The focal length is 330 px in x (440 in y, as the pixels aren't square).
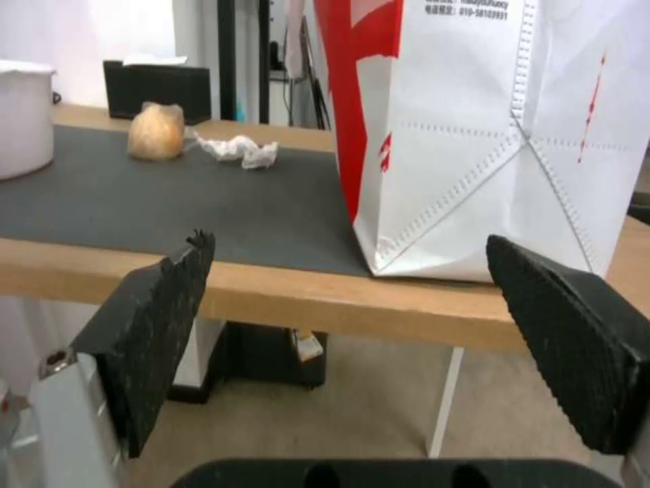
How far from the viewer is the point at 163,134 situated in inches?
19.60

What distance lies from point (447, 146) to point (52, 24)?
1045 millimetres

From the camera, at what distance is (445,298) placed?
0.263 m

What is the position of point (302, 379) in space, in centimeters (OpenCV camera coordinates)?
(-8.6, 39.1, 123.6)

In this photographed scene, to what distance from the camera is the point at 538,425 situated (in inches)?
46.62

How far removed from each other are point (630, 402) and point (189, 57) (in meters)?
1.050

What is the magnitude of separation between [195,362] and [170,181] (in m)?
0.821

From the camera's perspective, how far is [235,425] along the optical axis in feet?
3.598

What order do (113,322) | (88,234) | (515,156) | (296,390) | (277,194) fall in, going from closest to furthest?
(113,322), (515,156), (88,234), (277,194), (296,390)

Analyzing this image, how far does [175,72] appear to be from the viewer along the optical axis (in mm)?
733

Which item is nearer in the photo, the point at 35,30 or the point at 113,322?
the point at 113,322

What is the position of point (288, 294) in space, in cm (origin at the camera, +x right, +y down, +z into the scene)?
(-2.9, 3.1, 25.6)

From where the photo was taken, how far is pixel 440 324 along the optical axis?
0.251 meters

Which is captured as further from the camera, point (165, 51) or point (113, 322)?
point (165, 51)

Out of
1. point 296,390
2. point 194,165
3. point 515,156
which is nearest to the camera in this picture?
point 515,156

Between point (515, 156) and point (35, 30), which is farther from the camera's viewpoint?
point (35, 30)

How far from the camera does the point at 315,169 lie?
0.537 meters

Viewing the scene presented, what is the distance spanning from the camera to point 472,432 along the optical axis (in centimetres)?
113.9

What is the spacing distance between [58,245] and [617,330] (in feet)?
1.233

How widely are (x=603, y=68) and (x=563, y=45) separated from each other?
0.032 m

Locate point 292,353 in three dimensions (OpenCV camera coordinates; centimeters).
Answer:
(-13.1, 32.6, 127.7)

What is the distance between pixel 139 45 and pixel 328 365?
1028mm

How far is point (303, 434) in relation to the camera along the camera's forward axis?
1.089 m
